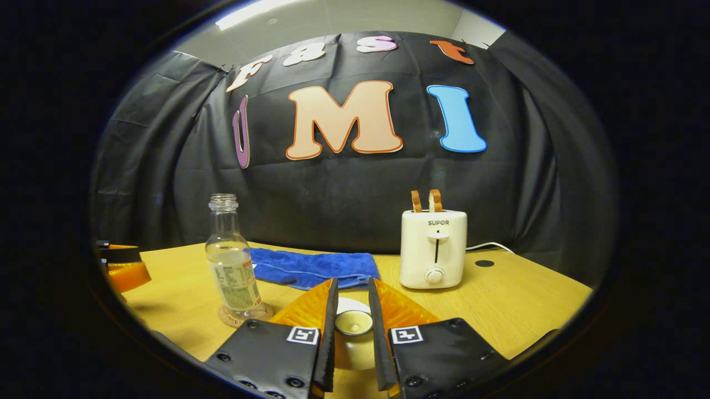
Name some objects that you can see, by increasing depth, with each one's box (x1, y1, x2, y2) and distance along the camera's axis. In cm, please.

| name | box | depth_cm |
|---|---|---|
| clear glass bottle | [205, 193, 269, 326] | 17.0 |
| white toaster | [399, 210, 467, 289] | 28.9 |
| blue towel | [251, 248, 380, 290] | 36.0 |
| blue letter I | [427, 85, 486, 152] | 46.7 |
| orange letter M | [286, 80, 403, 160] | 51.2 |

